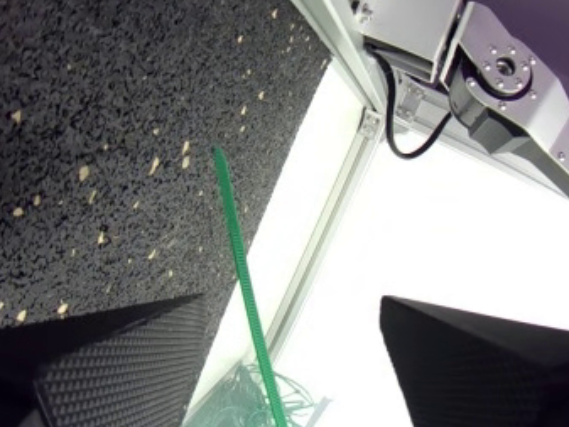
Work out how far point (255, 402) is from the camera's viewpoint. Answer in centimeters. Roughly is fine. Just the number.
50
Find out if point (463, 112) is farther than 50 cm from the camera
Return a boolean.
False
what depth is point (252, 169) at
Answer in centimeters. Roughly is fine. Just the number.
25
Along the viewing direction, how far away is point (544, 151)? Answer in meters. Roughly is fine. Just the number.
0.21
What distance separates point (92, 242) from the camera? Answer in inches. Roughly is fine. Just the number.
5
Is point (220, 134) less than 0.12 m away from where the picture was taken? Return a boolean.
False
